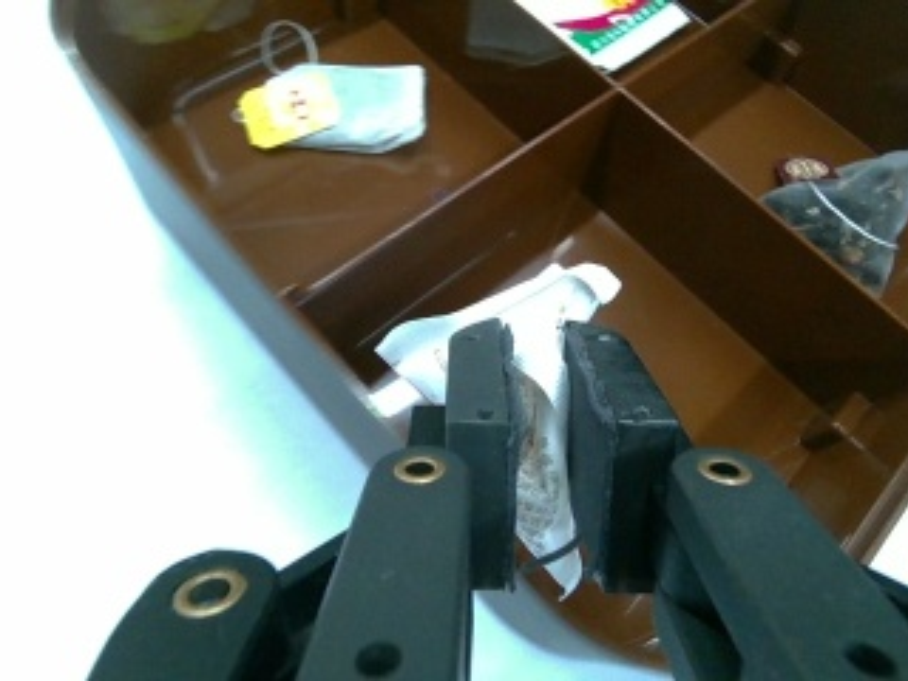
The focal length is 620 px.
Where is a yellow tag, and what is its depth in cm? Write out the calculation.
Pixel: (290, 109)
Opposite edges: (245, 122), (331, 91)
Size in the image = sqrt((331 - 245)^2 + (122 - 91)^2) = 91 px
Real size: about 3.3 cm
Distance from the camera = focal length * real size / size in the image = 620 * 3.3 / 91 = 22.5 cm
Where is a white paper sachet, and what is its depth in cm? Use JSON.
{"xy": [560, 296], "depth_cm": 11.7}
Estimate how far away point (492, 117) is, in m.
0.243
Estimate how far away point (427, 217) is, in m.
0.161
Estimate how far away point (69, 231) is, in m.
0.200
